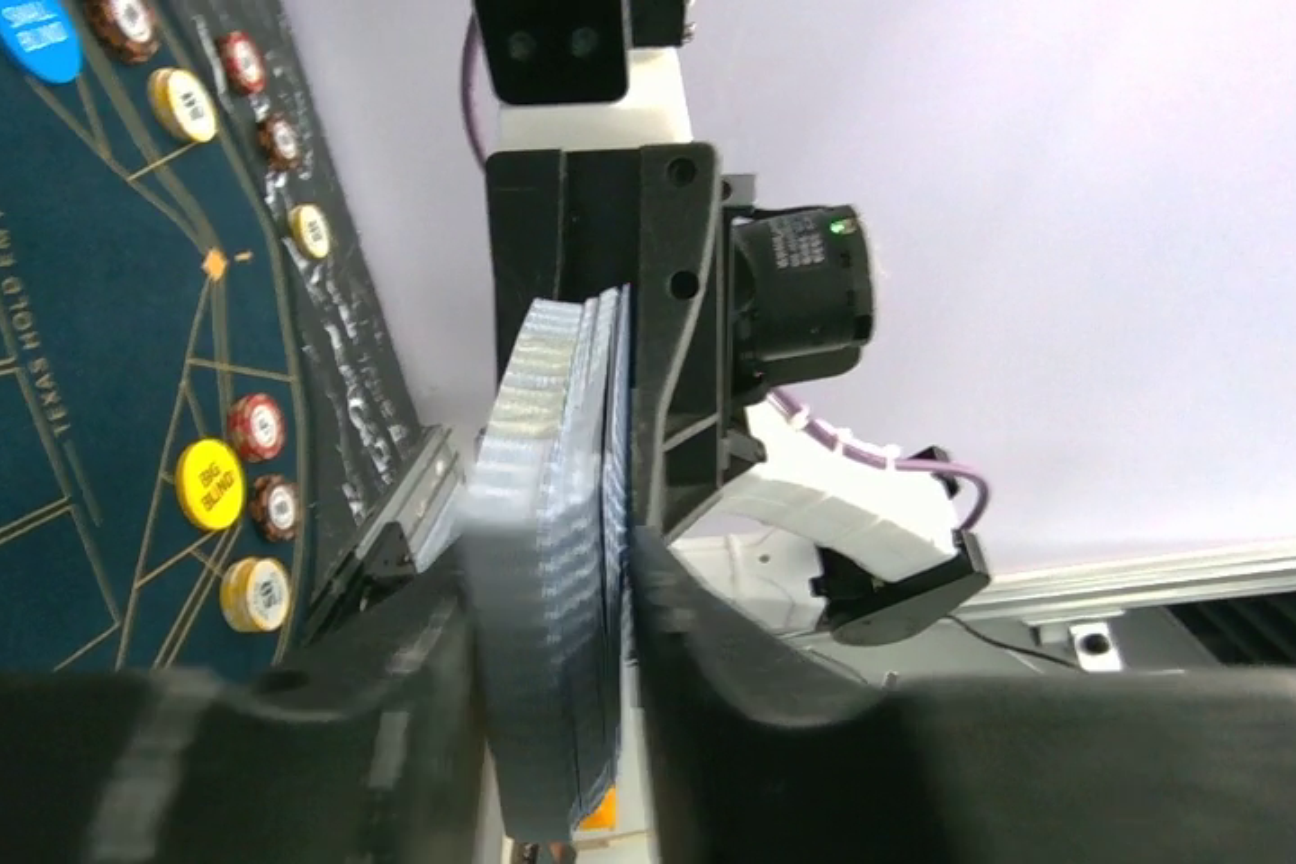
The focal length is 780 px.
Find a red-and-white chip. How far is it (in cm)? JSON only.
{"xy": [254, 423], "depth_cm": 47.9}
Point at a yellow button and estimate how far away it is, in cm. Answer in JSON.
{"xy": [207, 476], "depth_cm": 43.3}
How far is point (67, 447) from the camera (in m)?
0.345
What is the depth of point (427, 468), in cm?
76.8
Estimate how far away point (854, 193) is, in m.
0.691
